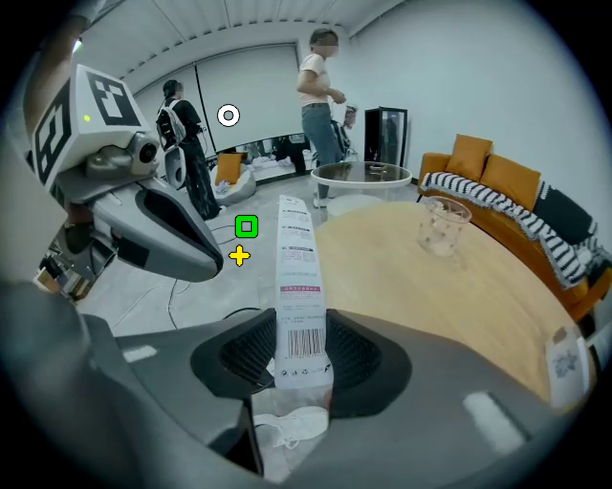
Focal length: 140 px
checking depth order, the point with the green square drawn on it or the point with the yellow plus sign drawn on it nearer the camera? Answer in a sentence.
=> For the point with the green square drawn on it versus the point with the yellow plus sign drawn on it, closer to the camera is the point with the yellow plus sign drawn on it.
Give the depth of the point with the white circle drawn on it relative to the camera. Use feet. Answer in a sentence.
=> Measured from the camera, the point with the white circle drawn on it is 6.1 feet away.
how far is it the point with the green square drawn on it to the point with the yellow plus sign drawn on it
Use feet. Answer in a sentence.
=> As the crow flies, the point with the green square drawn on it to the point with the yellow plus sign drawn on it is 1.5 feet.
